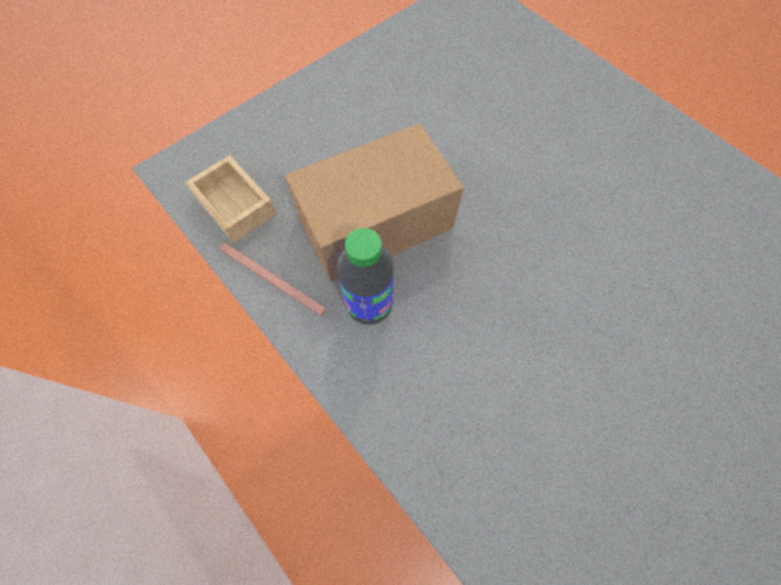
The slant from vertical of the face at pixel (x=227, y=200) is 90 deg.
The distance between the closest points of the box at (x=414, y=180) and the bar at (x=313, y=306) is 2.9 cm.
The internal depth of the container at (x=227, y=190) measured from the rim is 2.3 cm.
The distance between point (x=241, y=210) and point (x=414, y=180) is 21.7 cm.
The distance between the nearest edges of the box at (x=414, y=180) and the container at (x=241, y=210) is 2.8 cm.
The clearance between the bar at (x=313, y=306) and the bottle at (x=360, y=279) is 2.2 cm.
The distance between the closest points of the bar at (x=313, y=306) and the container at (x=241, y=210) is 0.7 cm.
